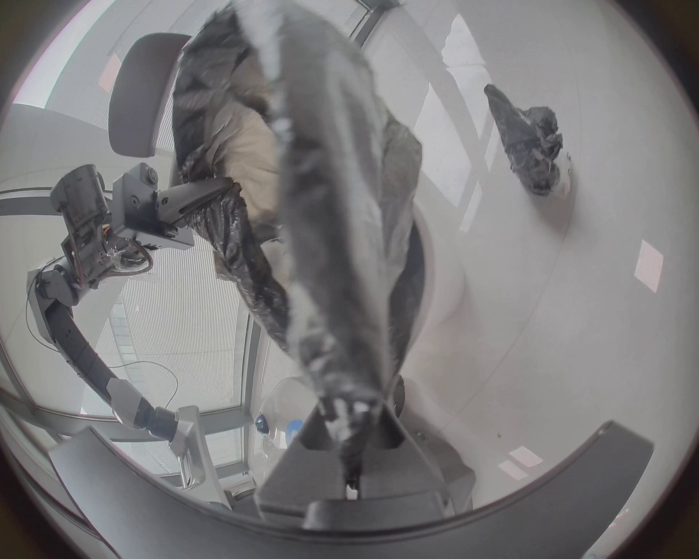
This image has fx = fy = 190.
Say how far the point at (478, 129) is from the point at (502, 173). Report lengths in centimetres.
12.0
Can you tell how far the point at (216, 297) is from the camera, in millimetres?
839
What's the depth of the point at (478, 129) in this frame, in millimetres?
275
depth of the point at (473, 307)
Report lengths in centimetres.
30.2
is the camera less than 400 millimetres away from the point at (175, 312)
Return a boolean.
false
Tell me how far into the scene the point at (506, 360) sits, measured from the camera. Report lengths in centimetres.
24.8
